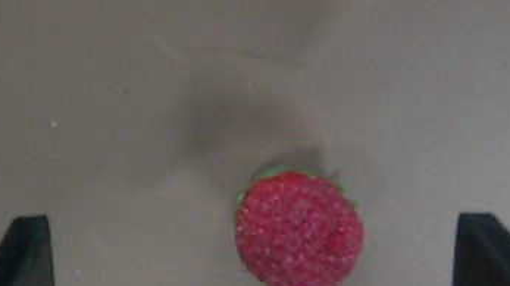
Before I do anything, I need to know how wide the strawberry at (299, 231) is.
0.031 metres

